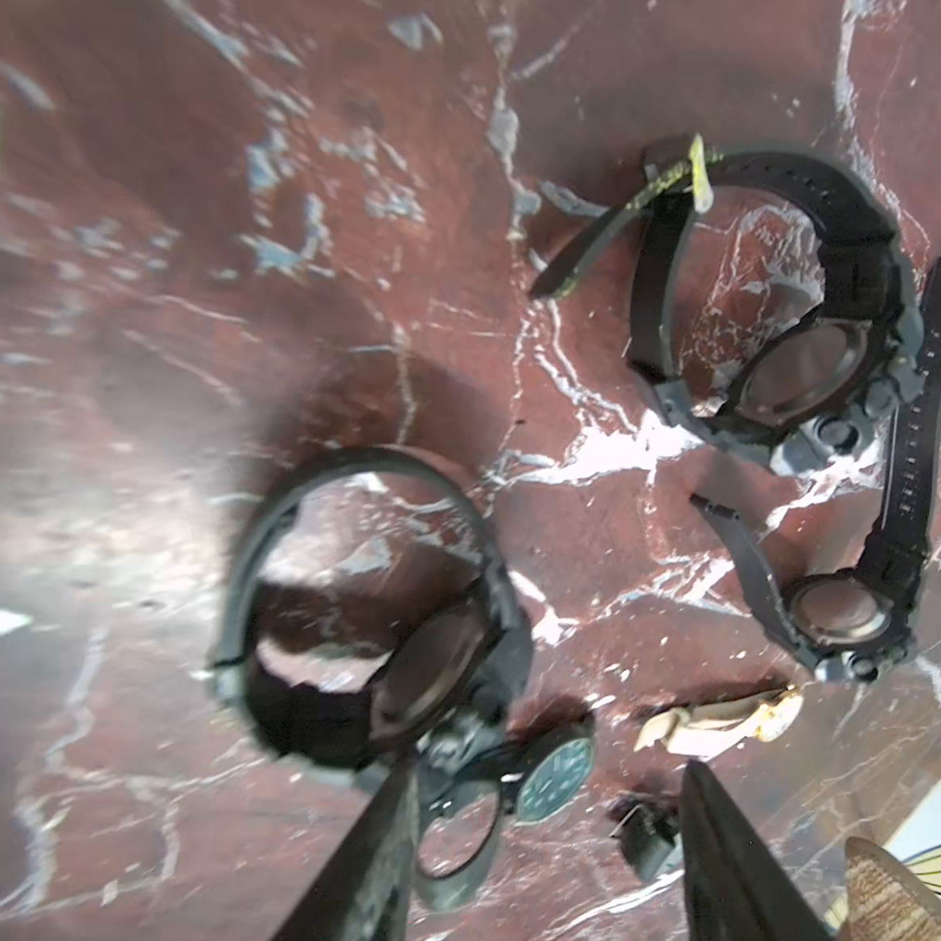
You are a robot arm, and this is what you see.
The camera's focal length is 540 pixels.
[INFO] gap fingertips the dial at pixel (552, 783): 136 mm.
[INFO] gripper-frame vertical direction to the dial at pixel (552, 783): Down.
